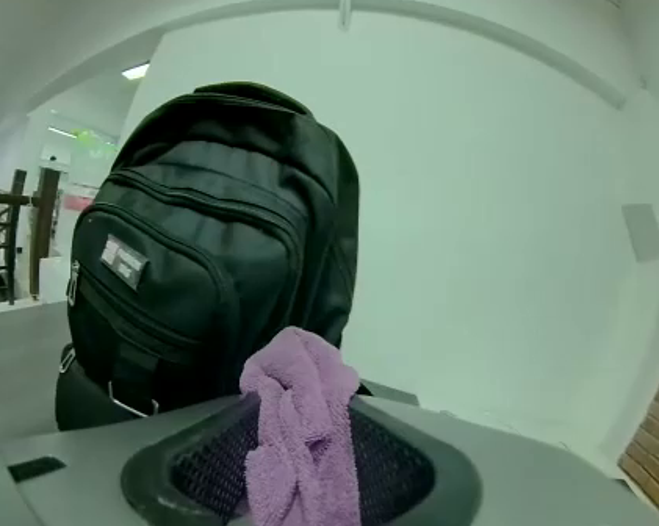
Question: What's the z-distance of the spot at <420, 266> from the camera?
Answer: 70.3 centimeters

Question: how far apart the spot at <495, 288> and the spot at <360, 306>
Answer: 42.9 centimeters

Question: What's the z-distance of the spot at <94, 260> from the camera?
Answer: 14.2 centimeters

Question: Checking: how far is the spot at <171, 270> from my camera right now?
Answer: 13.3 centimeters

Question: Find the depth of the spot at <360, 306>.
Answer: 72.5 centimeters

